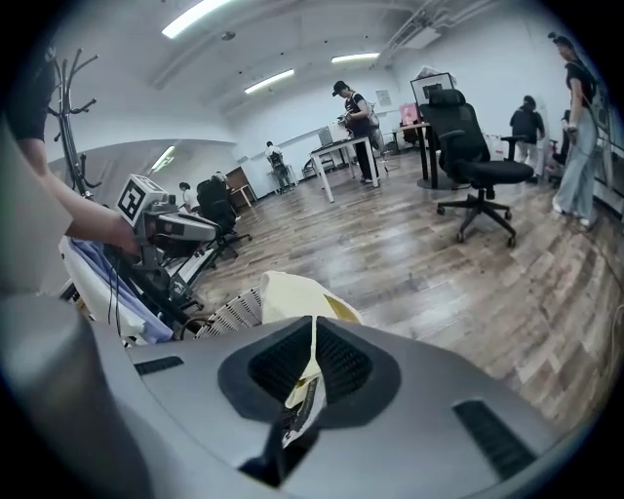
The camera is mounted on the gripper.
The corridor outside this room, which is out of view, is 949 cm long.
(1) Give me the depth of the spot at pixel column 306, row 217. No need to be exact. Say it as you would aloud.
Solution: Six feet
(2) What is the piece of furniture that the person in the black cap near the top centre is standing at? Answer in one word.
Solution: Table
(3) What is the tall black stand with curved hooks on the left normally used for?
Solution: It is normally used for hanging up coats and other clothes.
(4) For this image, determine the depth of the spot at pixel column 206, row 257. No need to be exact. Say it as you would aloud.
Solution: Seven feet
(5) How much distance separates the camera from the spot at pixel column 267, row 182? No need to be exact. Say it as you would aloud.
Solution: Sixteen feet
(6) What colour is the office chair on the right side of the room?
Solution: The office chair is black.
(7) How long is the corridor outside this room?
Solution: The corridor is 949 cm long.
